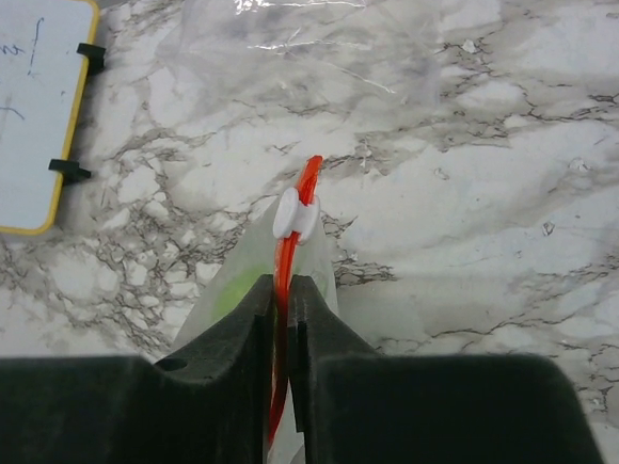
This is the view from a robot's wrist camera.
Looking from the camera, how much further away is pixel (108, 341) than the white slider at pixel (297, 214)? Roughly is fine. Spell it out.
Eleven inches
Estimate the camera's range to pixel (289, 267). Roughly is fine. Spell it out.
Five inches
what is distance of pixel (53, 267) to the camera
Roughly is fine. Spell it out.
Nineteen inches
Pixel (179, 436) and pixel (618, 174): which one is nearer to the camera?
Pixel (179, 436)
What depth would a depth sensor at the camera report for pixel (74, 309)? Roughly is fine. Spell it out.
Seventeen inches
